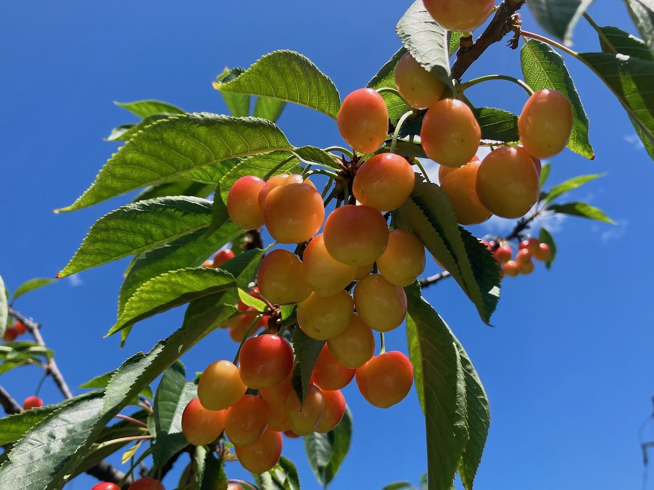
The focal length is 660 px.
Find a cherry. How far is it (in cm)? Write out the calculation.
Location: (508, 182)
Endpoints: (503, 146), (512, 218)
Span in the image = √((512 - 503)² + (218 - 146)²) = 73 px
Physical span ≈ 2.1 cm
Distance = focal length × physical span / span in the image = 660 × 2.1 / 73 = 19.0 cm
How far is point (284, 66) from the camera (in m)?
0.240
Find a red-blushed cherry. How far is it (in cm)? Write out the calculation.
Location: (363, 120)
Endpoints: (361, 88), (365, 152)
Span in the image = √((365 - 361)² + (152 - 88)²) = 64 px
Physical span ≈ 2.1 cm
Distance = focal length × physical span / span in the image = 660 × 2.1 / 64 = 21.7 cm
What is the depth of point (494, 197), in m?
0.198
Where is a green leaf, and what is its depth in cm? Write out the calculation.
Location: (179, 152)
Endpoints: (58, 211), (271, 123)
Span in the image = √((271 - 58)² + (211 - 123)²) = 230 px
Physical span ≈ 8.0 cm
Distance = focal length × physical span / span in the image = 660 × 8.0 / 230 = 23.0 cm
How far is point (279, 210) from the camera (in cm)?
20.8
